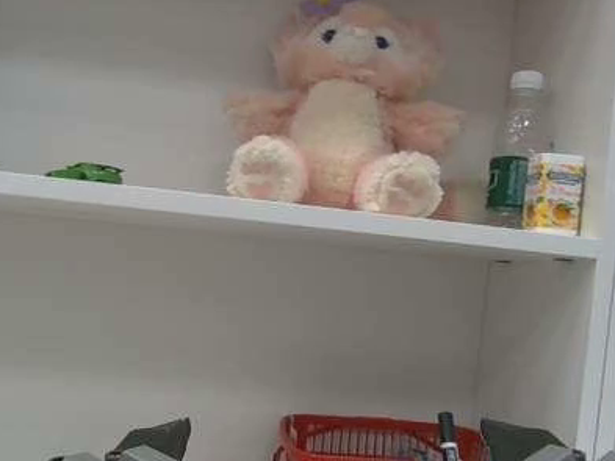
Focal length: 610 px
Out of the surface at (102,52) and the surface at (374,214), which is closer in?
The surface at (374,214)
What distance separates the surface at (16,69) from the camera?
73.1 cm
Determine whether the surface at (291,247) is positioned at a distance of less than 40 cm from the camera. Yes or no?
No
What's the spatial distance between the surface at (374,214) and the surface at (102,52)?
41.8 cm
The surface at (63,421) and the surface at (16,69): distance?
41.7 cm
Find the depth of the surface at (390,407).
75.6 cm
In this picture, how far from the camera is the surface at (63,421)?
71.0 cm
